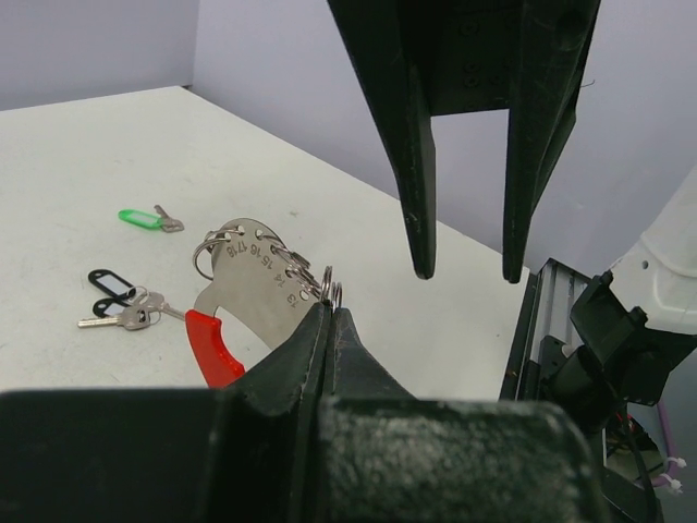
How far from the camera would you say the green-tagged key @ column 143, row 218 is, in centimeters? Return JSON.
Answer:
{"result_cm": 46.5}
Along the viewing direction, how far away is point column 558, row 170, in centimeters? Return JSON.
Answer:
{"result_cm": 62.2}
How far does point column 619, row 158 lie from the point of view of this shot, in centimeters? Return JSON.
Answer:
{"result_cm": 58.1}
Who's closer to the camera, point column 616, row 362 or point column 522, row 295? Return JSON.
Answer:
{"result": "point column 616, row 362"}
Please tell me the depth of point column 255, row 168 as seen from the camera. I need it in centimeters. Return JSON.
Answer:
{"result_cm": 63.6}
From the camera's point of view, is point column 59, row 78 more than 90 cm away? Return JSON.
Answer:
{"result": false}
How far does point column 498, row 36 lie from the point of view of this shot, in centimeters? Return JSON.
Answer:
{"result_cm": 15.0}
